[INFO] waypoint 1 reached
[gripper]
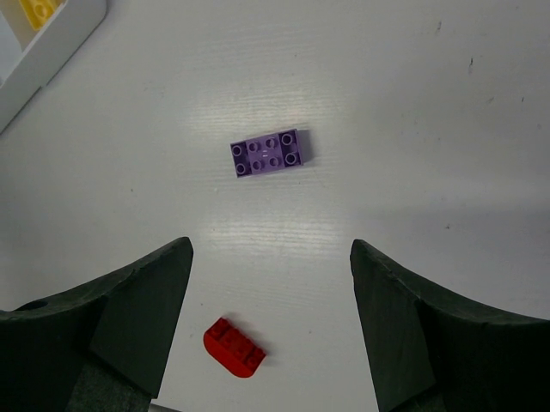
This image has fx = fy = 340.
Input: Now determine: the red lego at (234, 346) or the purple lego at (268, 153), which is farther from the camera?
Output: The red lego
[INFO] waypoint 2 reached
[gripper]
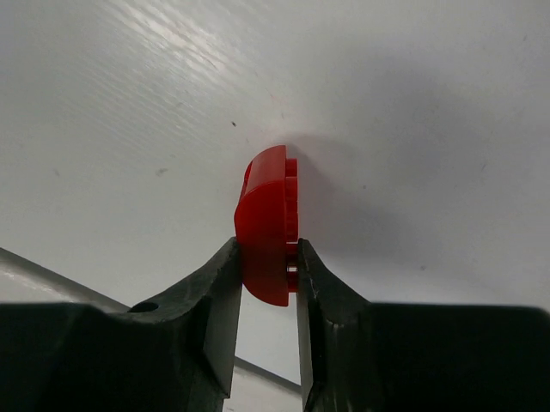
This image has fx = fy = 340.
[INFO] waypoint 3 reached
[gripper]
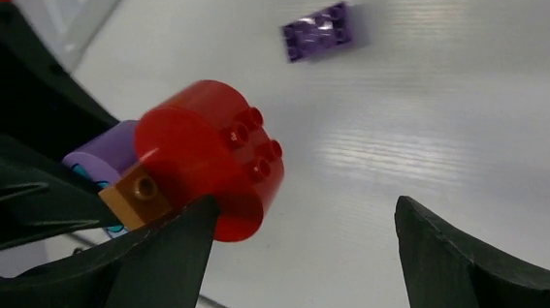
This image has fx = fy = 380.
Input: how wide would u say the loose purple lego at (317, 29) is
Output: 3.1 cm
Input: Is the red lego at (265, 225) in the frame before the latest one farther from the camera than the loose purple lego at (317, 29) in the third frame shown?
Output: No
